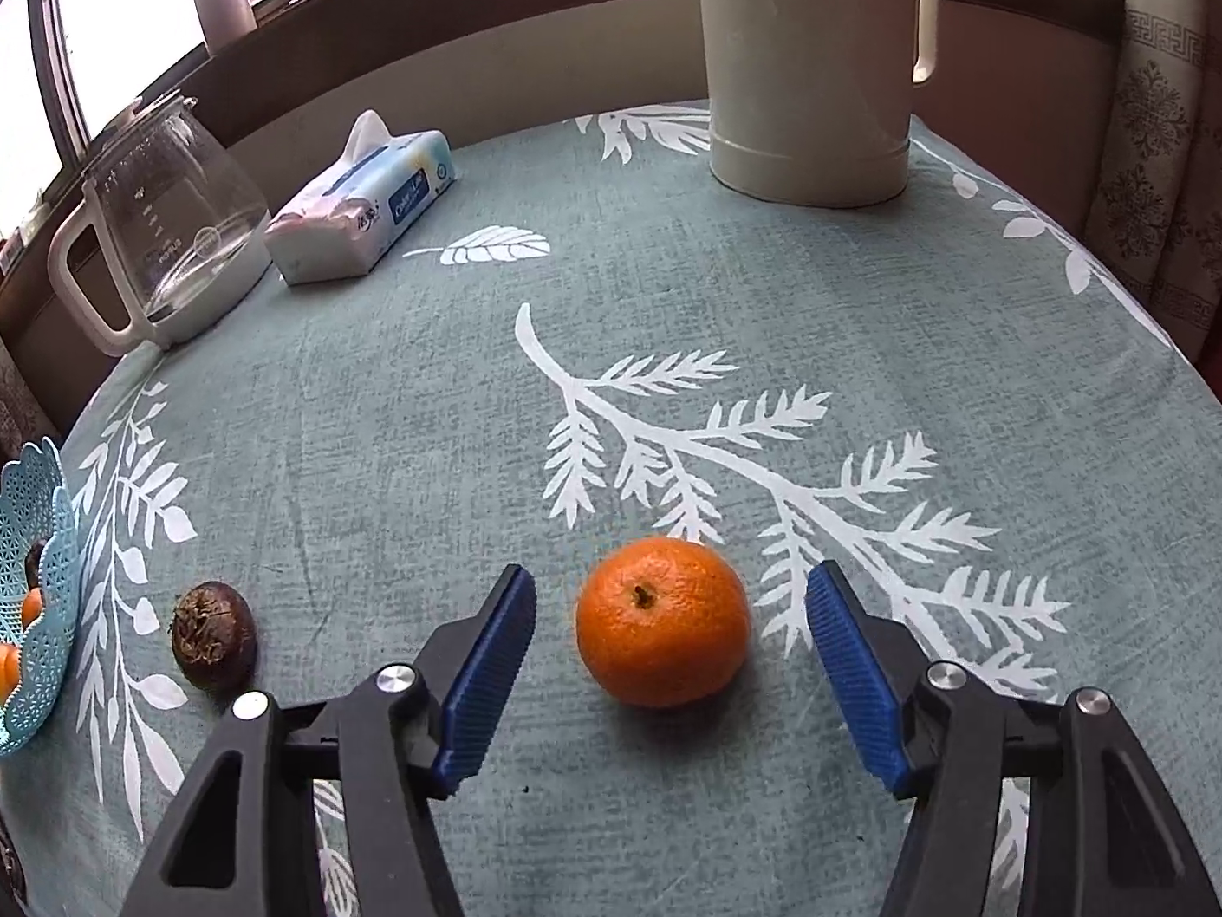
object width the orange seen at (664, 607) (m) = 0.038
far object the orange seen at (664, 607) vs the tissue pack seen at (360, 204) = tissue pack
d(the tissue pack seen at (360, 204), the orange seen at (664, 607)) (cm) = 30.1
